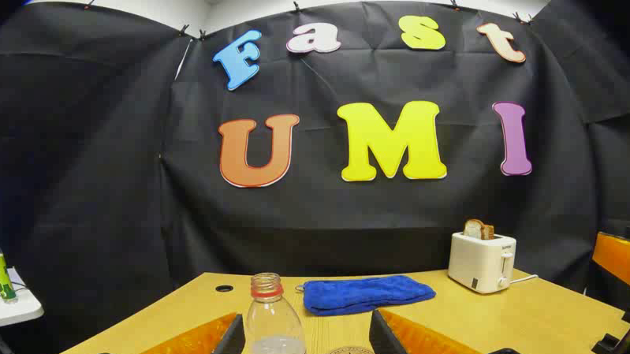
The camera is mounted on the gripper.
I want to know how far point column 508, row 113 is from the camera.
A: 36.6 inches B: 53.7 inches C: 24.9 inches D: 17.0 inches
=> C
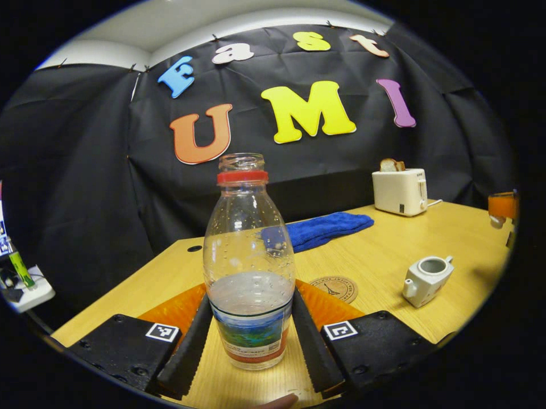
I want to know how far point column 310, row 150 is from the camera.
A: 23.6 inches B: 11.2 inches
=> A
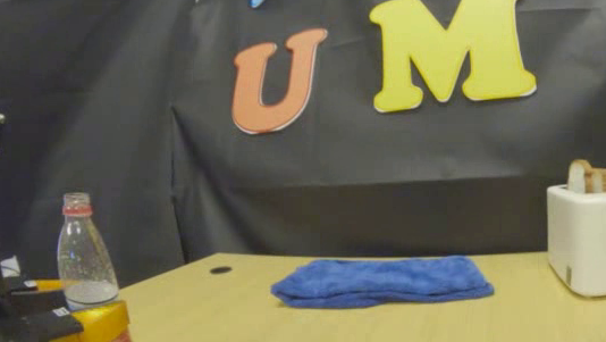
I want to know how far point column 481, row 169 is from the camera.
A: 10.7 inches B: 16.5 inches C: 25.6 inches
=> C
